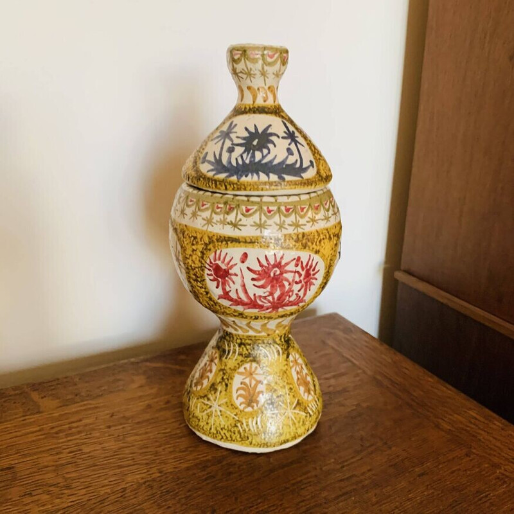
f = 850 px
> Quick one: depth of the surface at (6, 121) in millimetres?
839 mm
> Which has the larger distance to the camera, the vase foot @ (252, 392) or the surface at (9, 322)?
the surface at (9, 322)
> Which of the surface at (11, 220) or the surface at (229, 300) is the shorter distance from the camera?
the surface at (229, 300)
